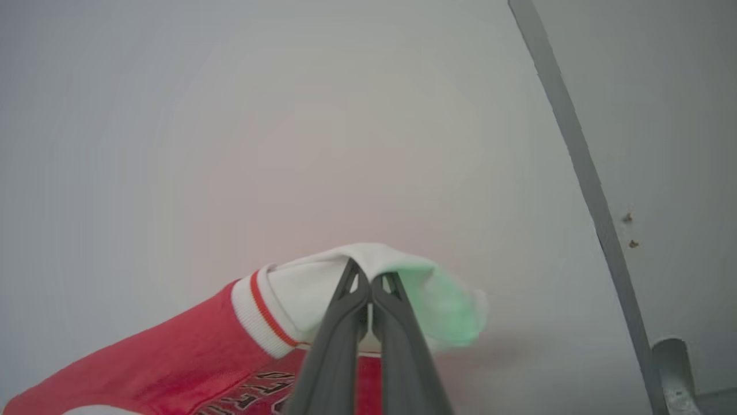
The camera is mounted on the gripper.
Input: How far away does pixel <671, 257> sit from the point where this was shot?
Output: 0.344 m from the camera.
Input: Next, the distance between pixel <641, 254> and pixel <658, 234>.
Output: Straight line: 0.032 m.
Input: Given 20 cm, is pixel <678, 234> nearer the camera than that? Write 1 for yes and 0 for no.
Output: 0
